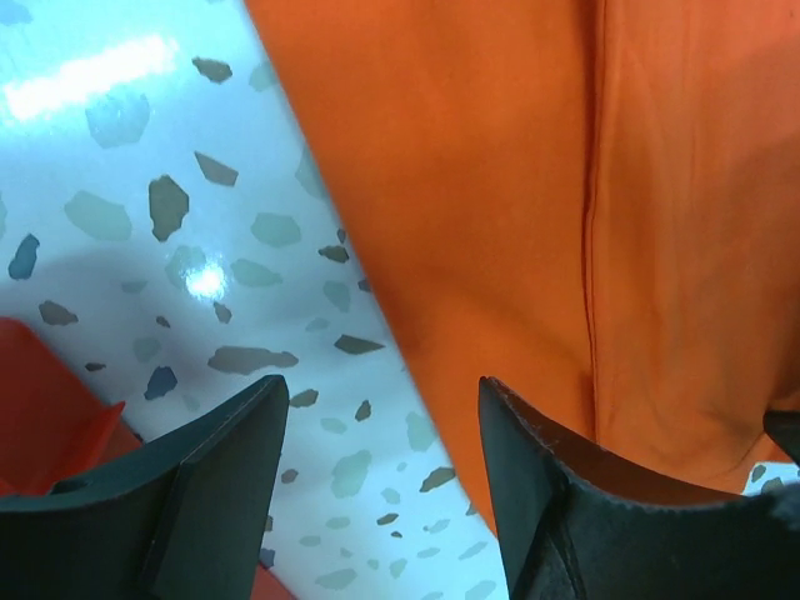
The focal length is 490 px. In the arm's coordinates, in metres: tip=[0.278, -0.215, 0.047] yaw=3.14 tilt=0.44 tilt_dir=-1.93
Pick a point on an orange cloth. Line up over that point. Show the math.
Orange cloth: pixel (563, 178)
Going straight down, the gripper lands at: (368, 328)
Gap right in the picture ≈ 0.070 m
Gap up in the picture ≈ 0.054 m
Picture right, in the arm's axes = (cos(yaw), sin(yaw)) = (cos(3.14), sin(3.14)) = (-1.000, 0.002)
Picture up, in the arm's axes = (-sin(yaw), cos(yaw)) = (-0.002, -1.000)
Move = gap right × picture right + gap up × picture up = 0.070 × (-1.000, 0.002) + 0.054 × (-0.002, -1.000) = (-0.070, -0.054) m
Target = tip + move = (0.278, -0.215) + (-0.070, -0.054) = (0.208, -0.269) m
Distance to move = √((-0.070)² + (-0.054)²) = 0.088 m
Lined up to begin with (within 0.02 m)? 0.088 ≥ 0.02, so no
